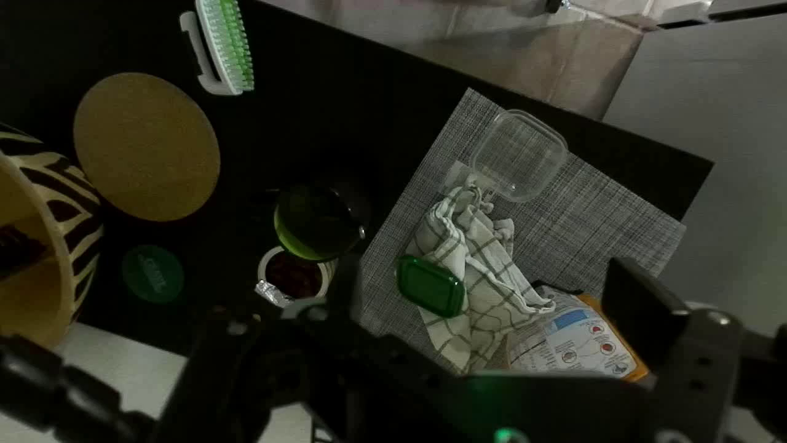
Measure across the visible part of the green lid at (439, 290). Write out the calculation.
True span ≈ 8.7 cm
Endpoints: (397, 271), (463, 302)
Span in the image = √((463 − 397)² + (302 − 271)²) = 73 px
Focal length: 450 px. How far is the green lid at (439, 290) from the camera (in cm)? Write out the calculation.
Distance = focal length × true span ÷ span in the image = 450 × 8.7 ÷ 73 = 53.6 cm
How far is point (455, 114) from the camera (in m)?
0.514
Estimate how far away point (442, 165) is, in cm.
53.5
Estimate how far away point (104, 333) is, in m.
0.662
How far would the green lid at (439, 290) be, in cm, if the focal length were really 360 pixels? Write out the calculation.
Distance = focal length × true span ÷ span in the image = 360 × 8.7 ÷ 73 = 42.9 cm
